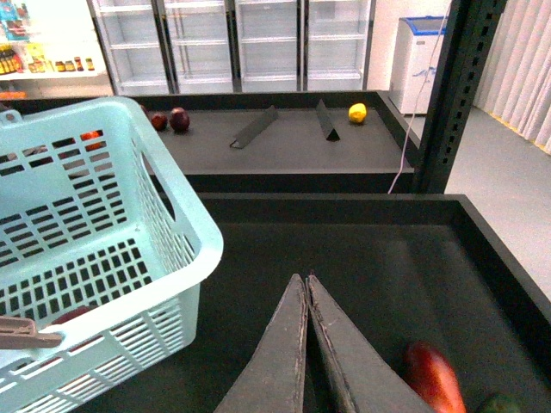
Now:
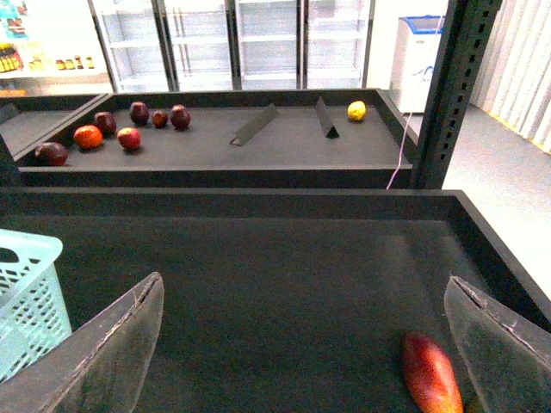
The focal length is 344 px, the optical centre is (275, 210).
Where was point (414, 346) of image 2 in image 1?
[418, 357]
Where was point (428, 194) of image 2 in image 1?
[430, 198]
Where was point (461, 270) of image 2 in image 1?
[463, 276]
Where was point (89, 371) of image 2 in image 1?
on the gripper
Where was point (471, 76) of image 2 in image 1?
[474, 79]
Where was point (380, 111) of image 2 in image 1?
[381, 113]
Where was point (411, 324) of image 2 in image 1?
[415, 332]
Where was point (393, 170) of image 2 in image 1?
[394, 174]
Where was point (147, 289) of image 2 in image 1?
on the gripper
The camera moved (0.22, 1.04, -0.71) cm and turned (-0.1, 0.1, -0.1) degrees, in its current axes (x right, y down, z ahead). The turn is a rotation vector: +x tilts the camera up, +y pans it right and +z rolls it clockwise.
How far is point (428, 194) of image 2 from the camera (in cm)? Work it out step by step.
Match in image 1: (430, 198)
Lens distortion: small
With the camera's turn undone = (430, 198) rotated by (0.1, -0.1, 0.1) degrees = (429, 198)
Parallax in y = 198 - 194 = 4 px, too small to triangulate
Depth ≈ 77.7 cm
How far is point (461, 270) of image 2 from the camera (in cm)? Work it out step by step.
Match in image 1: (463, 276)
Lens distortion: small
With the camera's turn undone = (463, 276) rotated by (0.1, -0.1, 0.1) degrees = (462, 276)
Parallax in y = 276 - 270 = 6 px, too small to triangulate
Depth ≈ 67.1 cm
